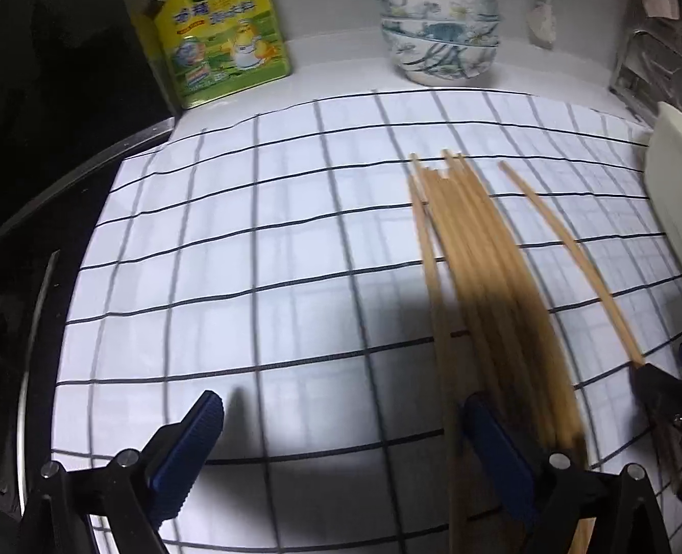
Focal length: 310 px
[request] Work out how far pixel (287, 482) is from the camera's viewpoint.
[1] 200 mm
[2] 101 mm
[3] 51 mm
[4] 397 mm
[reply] [2]
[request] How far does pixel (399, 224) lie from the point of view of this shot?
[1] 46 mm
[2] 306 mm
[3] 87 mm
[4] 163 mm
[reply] [4]
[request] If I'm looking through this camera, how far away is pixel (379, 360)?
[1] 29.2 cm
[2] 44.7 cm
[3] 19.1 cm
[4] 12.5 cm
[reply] [4]
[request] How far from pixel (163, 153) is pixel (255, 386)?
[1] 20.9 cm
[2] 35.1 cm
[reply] [1]
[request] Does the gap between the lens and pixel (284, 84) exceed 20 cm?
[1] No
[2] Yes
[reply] [2]
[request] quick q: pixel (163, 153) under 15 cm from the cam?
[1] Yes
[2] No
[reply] [2]
